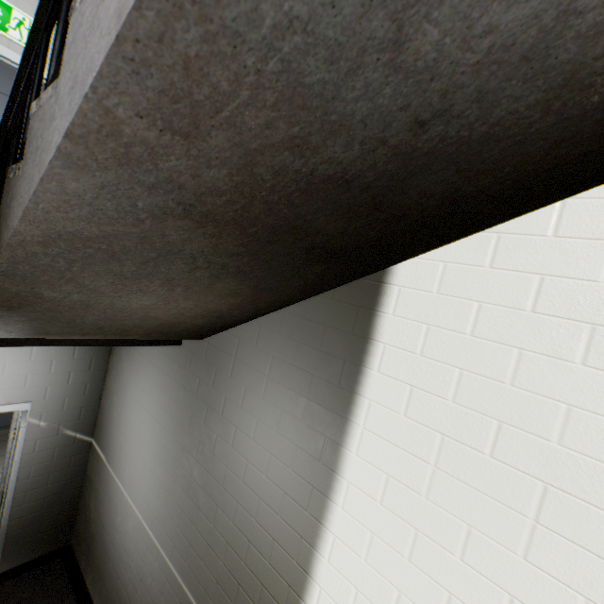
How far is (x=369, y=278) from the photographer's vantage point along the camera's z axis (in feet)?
5.94

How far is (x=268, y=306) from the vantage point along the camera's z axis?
209cm

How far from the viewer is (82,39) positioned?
23.7 inches

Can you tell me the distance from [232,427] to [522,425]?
1.93m

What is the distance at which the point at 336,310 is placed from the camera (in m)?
1.93

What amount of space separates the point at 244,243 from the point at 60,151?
61 cm

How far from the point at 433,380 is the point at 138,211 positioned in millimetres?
1473

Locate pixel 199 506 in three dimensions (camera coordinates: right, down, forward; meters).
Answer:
(-0.87, 1.73, 2.56)

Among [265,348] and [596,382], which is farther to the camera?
[265,348]

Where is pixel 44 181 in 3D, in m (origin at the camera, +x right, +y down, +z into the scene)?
(-0.61, -0.29, 0.72)

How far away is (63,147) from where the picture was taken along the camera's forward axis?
2.10 feet

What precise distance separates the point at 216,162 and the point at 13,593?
5.54 metres

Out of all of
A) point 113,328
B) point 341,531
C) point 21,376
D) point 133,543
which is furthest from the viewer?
point 21,376

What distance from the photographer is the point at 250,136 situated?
69 centimetres

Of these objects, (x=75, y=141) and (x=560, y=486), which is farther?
(x=560, y=486)

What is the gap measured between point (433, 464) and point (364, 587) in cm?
82

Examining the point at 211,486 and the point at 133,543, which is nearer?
the point at 211,486

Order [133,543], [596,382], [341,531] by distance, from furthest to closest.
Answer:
[133,543]
[341,531]
[596,382]

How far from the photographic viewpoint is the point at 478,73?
638mm

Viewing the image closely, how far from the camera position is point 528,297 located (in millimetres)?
1328

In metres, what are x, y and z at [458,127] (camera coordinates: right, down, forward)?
(0.40, -0.45, 0.78)

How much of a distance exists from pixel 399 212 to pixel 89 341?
247 cm

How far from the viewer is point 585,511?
3.77ft
